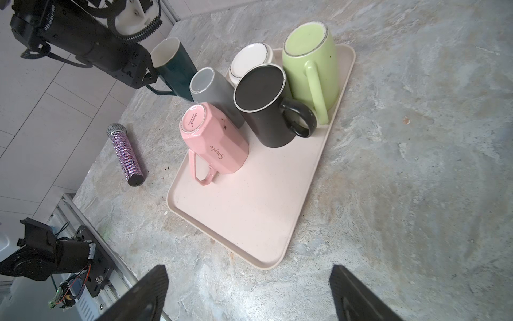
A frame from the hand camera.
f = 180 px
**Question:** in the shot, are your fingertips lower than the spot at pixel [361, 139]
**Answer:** Yep.

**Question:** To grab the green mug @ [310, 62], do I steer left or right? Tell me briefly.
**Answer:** My answer: right.

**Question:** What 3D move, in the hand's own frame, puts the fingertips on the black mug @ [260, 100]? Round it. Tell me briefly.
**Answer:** You'd move 2 cm right, 6 cm up and 20 cm forward.

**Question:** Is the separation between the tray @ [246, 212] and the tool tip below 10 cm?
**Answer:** Nope.

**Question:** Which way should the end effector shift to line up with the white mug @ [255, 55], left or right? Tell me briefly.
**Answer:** Right, judging by the image.

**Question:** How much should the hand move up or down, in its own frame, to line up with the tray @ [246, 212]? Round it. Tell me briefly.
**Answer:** The gripper should go 11 cm down.

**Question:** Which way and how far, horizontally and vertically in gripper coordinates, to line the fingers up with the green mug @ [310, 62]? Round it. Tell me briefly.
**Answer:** You'd move 9 cm right and 10 cm up.

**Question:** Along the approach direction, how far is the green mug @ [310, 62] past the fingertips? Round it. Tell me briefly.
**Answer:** Still 20 cm.

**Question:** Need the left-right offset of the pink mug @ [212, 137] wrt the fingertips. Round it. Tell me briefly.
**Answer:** Should be 5 cm left.

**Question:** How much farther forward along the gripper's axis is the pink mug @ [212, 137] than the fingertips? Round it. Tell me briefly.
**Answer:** Approx. 20 cm.

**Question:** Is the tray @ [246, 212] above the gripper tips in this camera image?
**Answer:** Yep.

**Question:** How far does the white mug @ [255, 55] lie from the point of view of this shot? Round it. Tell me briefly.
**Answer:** 30 cm from the camera.

